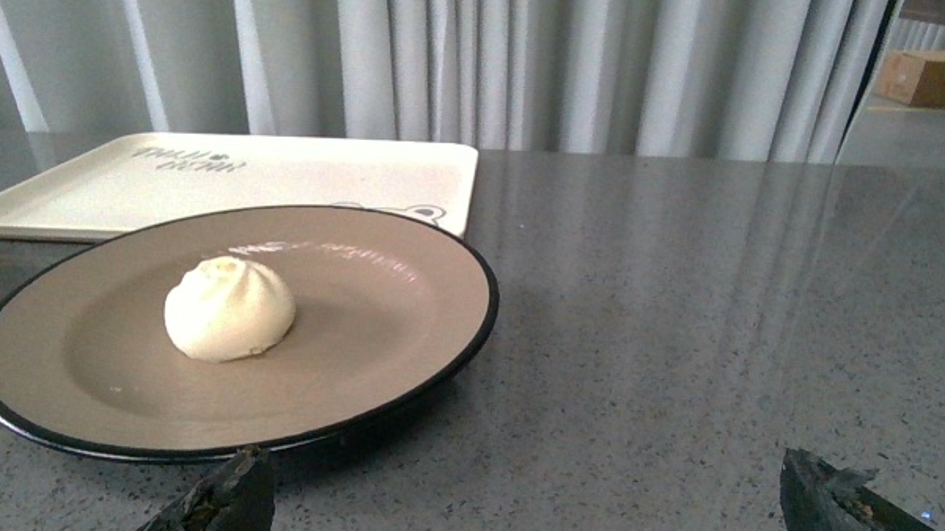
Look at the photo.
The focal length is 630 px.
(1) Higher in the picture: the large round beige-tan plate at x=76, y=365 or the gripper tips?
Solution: the large round beige-tan plate at x=76, y=365
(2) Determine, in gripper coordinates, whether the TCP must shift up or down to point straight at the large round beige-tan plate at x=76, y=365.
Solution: down
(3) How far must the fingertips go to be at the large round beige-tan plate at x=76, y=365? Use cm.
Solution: 23.2 centimetres
